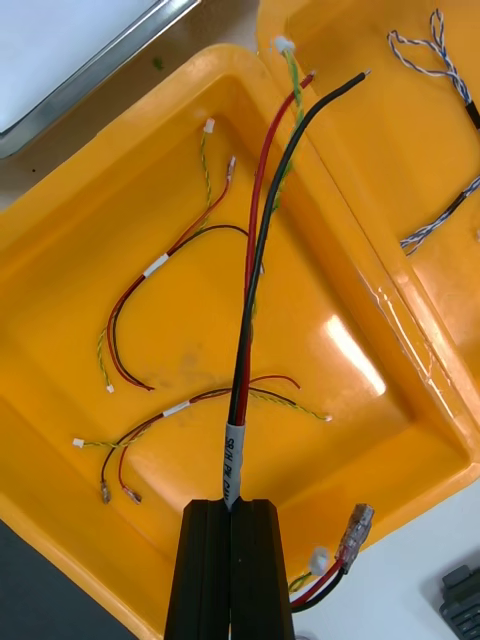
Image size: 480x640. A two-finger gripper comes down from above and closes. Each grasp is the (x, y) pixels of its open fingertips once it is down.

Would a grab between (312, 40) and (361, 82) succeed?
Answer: No

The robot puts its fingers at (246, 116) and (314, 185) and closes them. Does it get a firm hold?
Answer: Yes

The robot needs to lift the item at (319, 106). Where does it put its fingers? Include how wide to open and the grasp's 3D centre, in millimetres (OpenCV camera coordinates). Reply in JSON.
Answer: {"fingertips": [[281, 107], [319, 146]], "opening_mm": 27, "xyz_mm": [35, -96, 196]}

